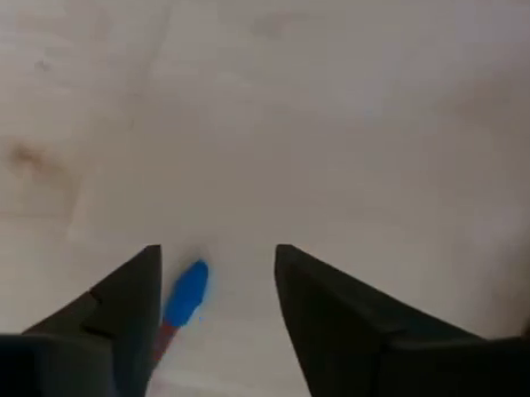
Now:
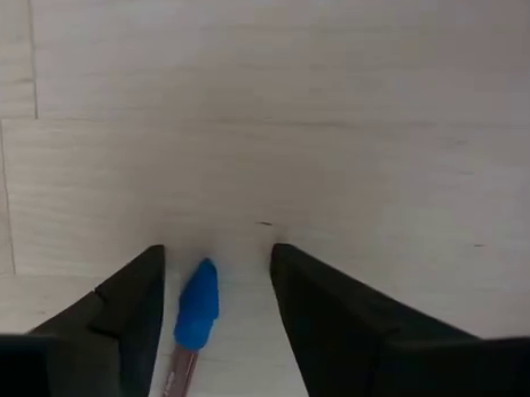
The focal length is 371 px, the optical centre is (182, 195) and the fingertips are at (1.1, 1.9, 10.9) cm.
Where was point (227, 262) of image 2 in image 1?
[218, 262]
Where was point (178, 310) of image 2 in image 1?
[172, 291]
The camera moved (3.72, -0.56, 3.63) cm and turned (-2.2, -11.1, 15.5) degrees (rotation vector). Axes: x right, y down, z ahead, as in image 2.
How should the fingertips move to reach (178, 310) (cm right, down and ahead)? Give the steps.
Same point in image 1: (172, 291)
Lens distortion: small
With the camera's turn undone = (172, 291) rotated by (2.2, 11.1, -15.5) degrees = (268, 267)
Disparity in x = 268 − 178 = 90 px
Pixels from centre = 268 − 182 = 86 px
Depth = (focal length × move right − pixels from centre × move ahead) / disparity = (371 × 3.72 − 86 × 3.63) / 90 = (1380.12 − 312.18) / 90 = 1067.94 / 90 = 11.9 cm
Right of the camera = (x − centre x) × depth / focal length = (178 − 182) × 11.9 / 371 = -0.1 cm
Down from the camera = (y − centre y) × depth / focal length = (310 − 195) × 11.9 / 371 = 3.7 cm
From the fingertips = (right, down, depth) − fingertips = (-0.1, 3.7, 11.9) − (1.1, 1.9, 10.9) = (-1.2, 1.8, 1.0) cm
Would the fingertips close on that exact spot? no
